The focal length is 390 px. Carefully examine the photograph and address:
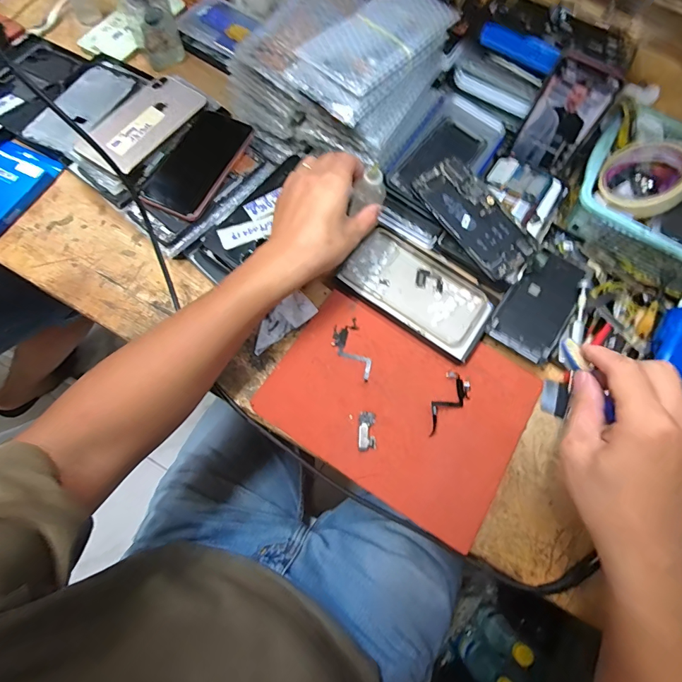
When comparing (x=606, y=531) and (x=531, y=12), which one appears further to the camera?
(x=531, y=12)

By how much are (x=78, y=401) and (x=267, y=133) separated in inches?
14.90

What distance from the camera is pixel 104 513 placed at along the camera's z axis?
0.755 metres

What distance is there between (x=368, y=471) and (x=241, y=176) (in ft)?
1.203

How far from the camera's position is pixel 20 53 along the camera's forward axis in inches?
21.93

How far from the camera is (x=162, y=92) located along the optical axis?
0.485m

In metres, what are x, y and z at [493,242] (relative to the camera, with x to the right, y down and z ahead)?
(0.174, -0.113, 0.450)

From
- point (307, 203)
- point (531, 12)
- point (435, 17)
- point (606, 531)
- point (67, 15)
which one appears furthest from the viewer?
point (67, 15)

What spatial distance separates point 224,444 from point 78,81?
528 millimetres

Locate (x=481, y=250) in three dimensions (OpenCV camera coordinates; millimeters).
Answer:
(159, -103, 447)

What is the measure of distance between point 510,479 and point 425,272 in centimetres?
24.6

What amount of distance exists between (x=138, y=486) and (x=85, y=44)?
765 mm

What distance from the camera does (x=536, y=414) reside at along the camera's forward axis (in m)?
0.425

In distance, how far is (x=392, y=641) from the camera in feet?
1.504

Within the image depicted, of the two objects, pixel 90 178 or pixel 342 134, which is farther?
pixel 90 178

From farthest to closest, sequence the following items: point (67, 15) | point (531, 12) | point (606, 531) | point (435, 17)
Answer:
point (67, 15), point (531, 12), point (435, 17), point (606, 531)

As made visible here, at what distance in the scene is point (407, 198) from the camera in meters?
0.477

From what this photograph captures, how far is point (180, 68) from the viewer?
584 mm

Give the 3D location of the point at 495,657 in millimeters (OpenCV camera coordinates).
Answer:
(293, 599, 745)

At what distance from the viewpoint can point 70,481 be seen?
0.973ft

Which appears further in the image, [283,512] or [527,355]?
[283,512]

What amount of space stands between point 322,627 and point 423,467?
0.210m

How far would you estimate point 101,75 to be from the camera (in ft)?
1.736
